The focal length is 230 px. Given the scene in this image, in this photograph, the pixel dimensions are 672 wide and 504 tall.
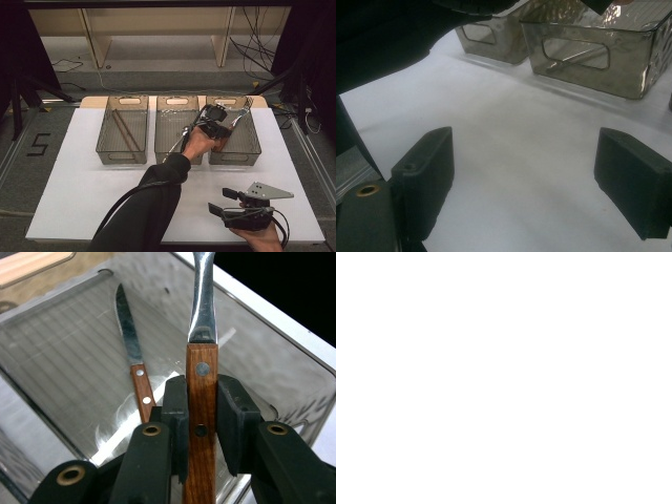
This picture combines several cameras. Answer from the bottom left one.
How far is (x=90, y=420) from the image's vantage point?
0.632 ft

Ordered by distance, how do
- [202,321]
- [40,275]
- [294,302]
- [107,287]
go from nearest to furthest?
[202,321] < [40,275] < [107,287] < [294,302]

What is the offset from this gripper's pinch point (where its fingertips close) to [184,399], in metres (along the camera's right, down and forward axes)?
(-0.011, 0.000, -0.031)

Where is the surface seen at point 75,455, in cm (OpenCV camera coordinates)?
(-7.1, 5.9, 17.9)

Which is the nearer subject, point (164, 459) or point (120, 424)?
point (164, 459)

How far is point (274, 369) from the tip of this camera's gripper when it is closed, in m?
0.108

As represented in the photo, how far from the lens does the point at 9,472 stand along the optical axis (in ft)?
0.372

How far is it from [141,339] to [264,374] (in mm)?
125

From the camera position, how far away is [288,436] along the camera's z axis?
2.54 inches

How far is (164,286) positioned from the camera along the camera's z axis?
22.6cm

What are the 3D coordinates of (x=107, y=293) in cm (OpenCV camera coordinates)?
(-6.7, -9.5, 25.9)

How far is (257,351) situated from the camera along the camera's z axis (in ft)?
0.629

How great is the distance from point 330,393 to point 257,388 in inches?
2.84

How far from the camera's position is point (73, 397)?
20.0cm

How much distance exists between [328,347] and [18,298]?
0.344 meters

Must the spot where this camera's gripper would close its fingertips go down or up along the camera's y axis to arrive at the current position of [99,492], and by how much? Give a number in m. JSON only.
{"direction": "down", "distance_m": 0.022}

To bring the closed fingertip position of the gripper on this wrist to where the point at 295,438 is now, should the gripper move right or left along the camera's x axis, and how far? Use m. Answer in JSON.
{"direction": "right", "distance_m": 0.020}

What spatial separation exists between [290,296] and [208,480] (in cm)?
56.9

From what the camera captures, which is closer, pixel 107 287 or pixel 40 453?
pixel 40 453

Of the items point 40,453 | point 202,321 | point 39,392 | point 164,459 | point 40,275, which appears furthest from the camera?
point 40,275

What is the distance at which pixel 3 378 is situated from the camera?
201mm

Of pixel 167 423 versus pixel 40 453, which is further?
pixel 40 453

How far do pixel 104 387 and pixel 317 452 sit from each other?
206mm

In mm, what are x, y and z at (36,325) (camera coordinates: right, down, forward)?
(-128, -52, 229)

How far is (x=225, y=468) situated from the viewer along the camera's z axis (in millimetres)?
188

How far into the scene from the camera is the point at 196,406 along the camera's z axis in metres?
0.092

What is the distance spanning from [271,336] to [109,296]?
0.178 metres
